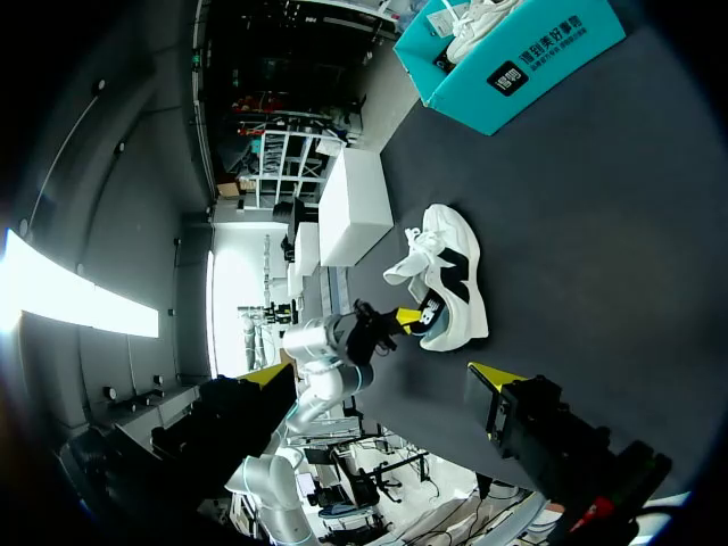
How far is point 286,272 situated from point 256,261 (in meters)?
0.75

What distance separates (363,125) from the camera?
2.90m

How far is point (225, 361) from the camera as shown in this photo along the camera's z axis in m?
3.83

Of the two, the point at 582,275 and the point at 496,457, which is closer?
the point at 582,275

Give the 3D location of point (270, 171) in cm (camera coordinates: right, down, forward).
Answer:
(-192.1, -188.2, 351.5)

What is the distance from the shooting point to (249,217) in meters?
4.51

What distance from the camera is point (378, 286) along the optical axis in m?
0.81

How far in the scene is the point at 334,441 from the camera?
6.186 feet

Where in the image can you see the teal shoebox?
(512,51)

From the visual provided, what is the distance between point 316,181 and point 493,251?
4.40 m

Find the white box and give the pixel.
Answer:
(355, 205)

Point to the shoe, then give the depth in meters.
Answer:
[454, 290], 0.389 meters

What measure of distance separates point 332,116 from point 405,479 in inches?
192.84

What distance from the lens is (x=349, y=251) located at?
0.85 m

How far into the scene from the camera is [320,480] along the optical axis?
3634mm

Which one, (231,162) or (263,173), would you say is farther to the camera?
(263,173)

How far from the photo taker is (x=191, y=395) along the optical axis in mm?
3025

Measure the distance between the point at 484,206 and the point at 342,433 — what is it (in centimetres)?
232.0

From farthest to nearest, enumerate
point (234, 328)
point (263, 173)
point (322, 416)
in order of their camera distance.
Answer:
point (234, 328) → point (263, 173) → point (322, 416)

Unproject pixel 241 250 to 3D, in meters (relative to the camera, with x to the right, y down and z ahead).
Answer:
(-2.921, -0.608, 4.379)
